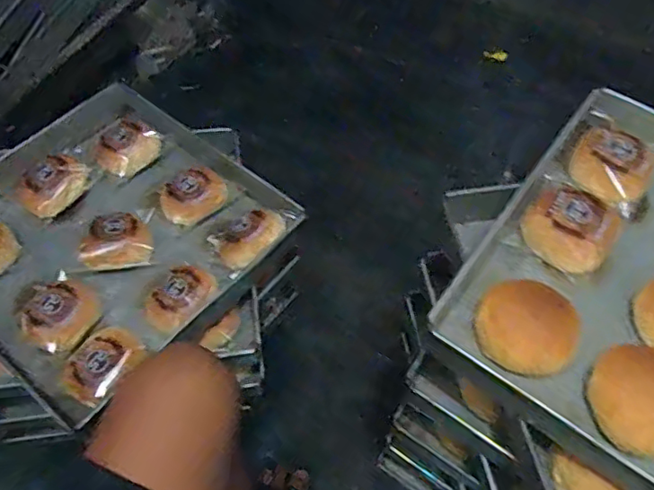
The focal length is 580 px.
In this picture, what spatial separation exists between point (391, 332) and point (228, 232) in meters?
0.451

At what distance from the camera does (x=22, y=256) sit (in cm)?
82.4

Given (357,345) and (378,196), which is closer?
(357,345)

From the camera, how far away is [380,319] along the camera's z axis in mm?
1134

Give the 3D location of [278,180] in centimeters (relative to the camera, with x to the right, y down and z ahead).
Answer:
(-11.2, -14.7, 132.3)

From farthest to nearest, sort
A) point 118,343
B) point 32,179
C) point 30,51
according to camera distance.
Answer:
point 30,51, point 32,179, point 118,343

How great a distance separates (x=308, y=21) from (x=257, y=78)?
0.666ft

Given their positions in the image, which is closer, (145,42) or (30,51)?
(30,51)

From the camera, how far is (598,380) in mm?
537

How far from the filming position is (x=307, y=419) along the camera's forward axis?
3.453 feet

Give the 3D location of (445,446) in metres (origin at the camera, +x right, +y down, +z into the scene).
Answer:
(0.159, 0.271, 0.777)

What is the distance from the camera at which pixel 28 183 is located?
0.821 meters

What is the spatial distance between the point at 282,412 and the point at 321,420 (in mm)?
75

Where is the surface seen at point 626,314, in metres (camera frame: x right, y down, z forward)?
(0.318, 0.074, 0.612)

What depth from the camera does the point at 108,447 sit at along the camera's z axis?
0.499m

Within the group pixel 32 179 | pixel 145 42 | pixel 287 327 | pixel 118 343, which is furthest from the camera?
pixel 145 42

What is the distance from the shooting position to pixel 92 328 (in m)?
0.760

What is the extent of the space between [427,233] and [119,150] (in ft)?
2.194

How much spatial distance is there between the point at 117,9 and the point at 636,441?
134.3cm

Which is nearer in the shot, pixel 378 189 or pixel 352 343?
pixel 352 343

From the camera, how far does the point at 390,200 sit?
1.286 metres

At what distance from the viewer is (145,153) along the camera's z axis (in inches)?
35.61

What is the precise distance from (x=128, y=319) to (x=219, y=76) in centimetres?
92.2
